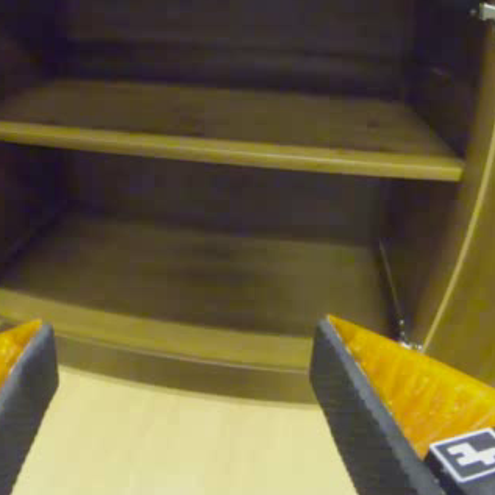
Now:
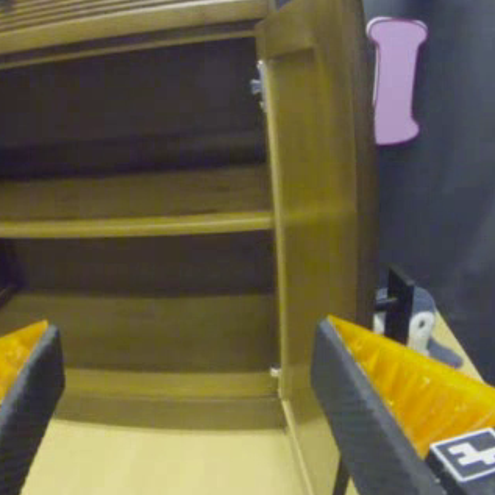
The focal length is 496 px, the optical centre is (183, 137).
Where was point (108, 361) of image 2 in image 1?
[179, 311]
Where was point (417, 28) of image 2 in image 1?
out of view
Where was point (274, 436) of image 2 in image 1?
hidden
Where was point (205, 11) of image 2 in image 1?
out of view
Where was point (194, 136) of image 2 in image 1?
[314, 61]
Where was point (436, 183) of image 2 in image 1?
out of view
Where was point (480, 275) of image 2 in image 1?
out of view
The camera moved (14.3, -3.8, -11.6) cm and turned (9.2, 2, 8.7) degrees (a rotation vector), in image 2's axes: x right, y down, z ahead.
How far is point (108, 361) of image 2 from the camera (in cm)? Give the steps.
Same point in image 1: (179, 311)
Lens distortion: too large to triangulate
Depth by eye ≈ 67.5 cm
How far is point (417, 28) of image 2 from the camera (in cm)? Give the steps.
Same point in image 1: out of view, so can't triangulate
Depth by eye ≈ 95.9 cm
